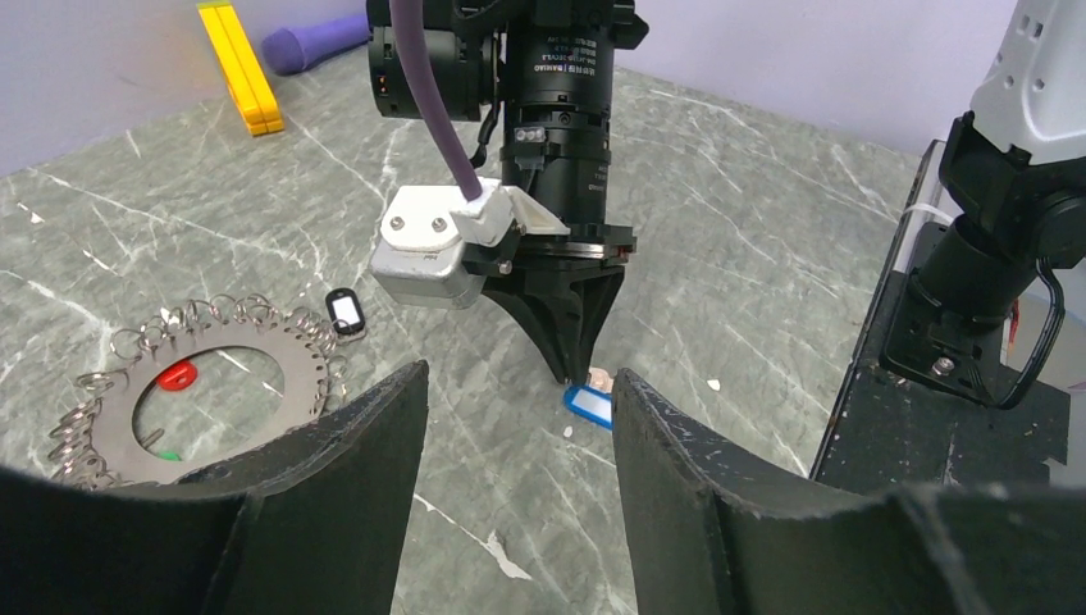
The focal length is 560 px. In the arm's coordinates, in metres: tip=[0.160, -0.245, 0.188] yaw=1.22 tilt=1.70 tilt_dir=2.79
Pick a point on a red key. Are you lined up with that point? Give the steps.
Red key: at (174, 378)
Going straight down, the gripper lands at: (514, 606)
Error right in the picture ≈ -0.225 m
Error up in the picture ≈ 0.129 m
Picture right, in the arm's axes = (cos(yaw), sin(yaw)) = (cos(1.22), sin(1.22)) = (0.344, 0.939)
Picture up, in the arm's axes = (-sin(yaw), cos(yaw)) = (-0.939, 0.344)
Move = error right × picture right + error up × picture up = -0.225 × (0.344, 0.939) + 0.129 × (-0.939, 0.344) = (-0.199, -0.167) m
Goal = tip + move = (0.160, -0.245) + (-0.199, -0.167) = (-0.039, -0.412) m
Length of the move = √((-0.199)² + (-0.167)²) = 0.260 m
Lined up (within 0.02 m)? 0.260 ≥ 0.02, so no
